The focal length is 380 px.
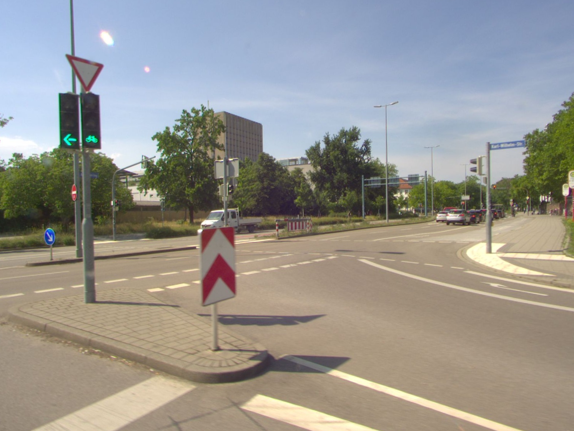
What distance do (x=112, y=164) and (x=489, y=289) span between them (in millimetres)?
32348

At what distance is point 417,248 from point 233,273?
1174cm

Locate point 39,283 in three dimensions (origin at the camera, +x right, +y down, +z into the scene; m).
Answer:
(-5.71, 1.51, 8.61)

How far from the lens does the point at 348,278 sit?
8.95 metres

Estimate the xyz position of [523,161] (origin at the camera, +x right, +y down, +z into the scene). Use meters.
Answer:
(35.64, -7.78, 57.60)

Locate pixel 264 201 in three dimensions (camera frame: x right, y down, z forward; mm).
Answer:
(-3650, -2127, 61381)

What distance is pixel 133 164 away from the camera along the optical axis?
1075 inches

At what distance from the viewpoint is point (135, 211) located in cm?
5176

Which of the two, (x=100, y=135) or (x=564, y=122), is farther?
(x=564, y=122)

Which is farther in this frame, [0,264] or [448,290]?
[0,264]

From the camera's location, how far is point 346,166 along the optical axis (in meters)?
77.5

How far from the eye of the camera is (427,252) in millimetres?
13355

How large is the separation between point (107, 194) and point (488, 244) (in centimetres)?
3578

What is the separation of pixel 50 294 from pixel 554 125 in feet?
225

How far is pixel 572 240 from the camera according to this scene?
1477cm

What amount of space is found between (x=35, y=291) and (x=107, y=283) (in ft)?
4.46

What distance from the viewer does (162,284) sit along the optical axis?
807 centimetres

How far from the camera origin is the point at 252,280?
8567 mm

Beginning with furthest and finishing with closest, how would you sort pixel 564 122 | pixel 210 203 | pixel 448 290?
pixel 564 122 > pixel 210 203 > pixel 448 290

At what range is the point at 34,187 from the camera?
3023 cm

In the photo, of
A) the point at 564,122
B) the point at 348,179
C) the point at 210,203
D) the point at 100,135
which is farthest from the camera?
the point at 348,179

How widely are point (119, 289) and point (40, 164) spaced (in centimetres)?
3190

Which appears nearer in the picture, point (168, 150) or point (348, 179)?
point (168, 150)
